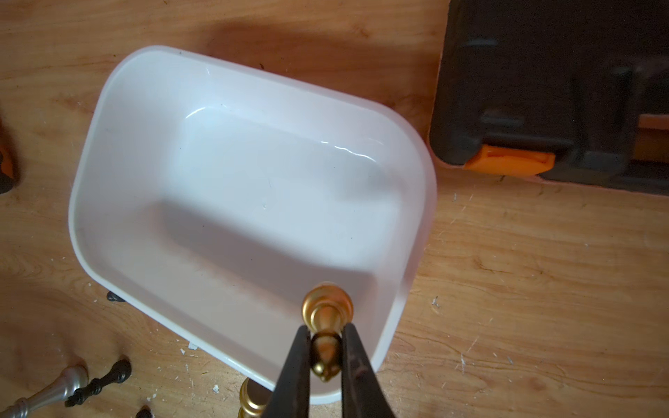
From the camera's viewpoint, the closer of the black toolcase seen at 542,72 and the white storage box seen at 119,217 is the black toolcase.
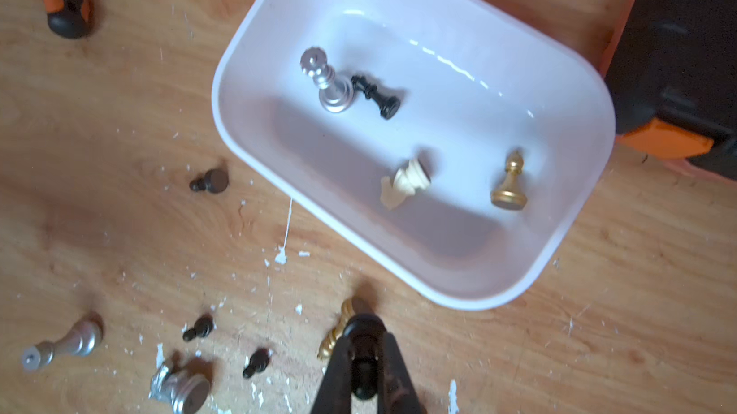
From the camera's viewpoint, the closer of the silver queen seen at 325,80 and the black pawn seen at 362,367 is the black pawn.
